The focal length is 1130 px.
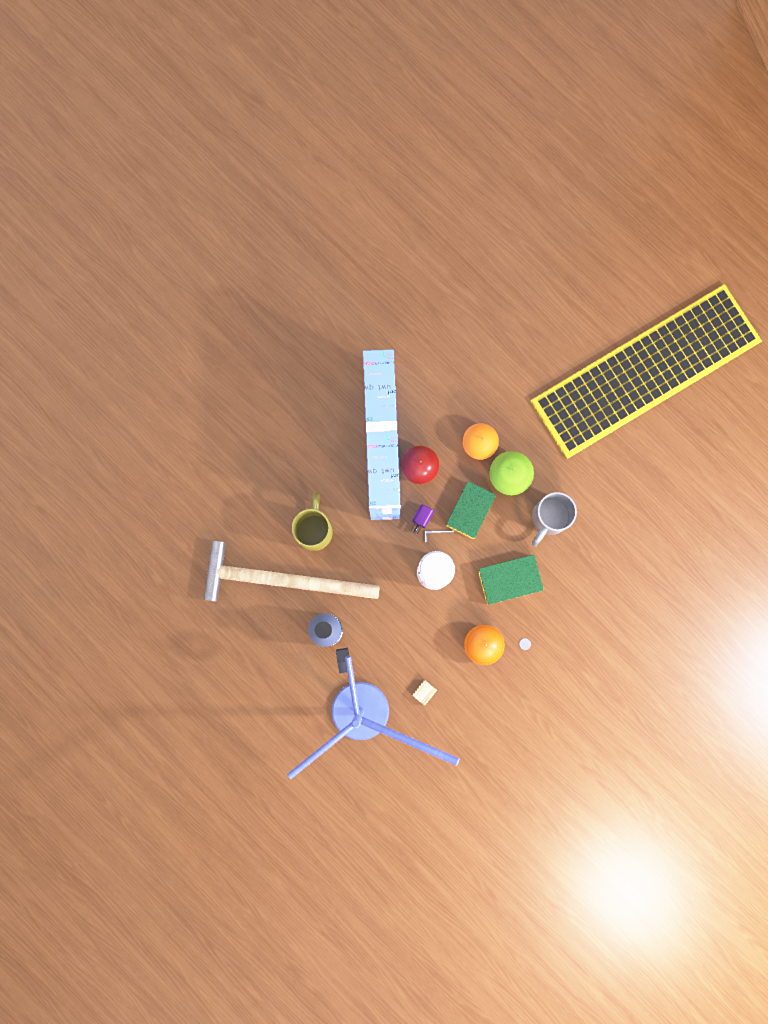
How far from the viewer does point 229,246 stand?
2165 mm

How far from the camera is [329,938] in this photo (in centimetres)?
203.0

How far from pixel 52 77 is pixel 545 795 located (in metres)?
1.669

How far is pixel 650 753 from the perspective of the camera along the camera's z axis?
2061mm

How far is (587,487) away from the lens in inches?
83.20

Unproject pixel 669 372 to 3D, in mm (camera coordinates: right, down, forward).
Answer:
(537, -263, 2118)

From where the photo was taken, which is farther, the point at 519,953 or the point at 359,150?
the point at 359,150

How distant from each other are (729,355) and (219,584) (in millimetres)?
1049

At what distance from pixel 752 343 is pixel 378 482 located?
78.5 cm

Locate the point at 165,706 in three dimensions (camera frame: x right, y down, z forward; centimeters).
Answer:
(-40.3, 35.9, 207.5)

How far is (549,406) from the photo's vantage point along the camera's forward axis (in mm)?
2112

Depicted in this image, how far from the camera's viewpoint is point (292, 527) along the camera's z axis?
201.7 cm

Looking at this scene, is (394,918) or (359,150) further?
(359,150)

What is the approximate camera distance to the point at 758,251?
7.083 ft

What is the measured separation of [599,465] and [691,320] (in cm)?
32.8

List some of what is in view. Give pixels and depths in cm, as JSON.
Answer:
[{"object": "bottle", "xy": [325, 630], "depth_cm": 196.4}, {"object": "keyboard", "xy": [645, 371], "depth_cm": 212.1}]

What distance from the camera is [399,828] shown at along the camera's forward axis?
2.050 metres
